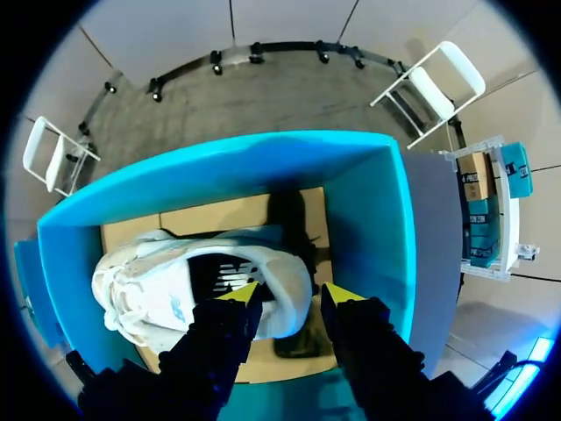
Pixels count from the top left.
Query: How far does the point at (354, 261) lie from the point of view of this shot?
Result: 6.3 in
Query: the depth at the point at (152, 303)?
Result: 4.3 in
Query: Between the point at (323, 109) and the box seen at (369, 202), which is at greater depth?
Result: the point at (323, 109)
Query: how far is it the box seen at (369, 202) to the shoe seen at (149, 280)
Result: 7.1 in
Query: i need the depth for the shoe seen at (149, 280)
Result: 4.3 in
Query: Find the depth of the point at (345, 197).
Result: 6.4 in
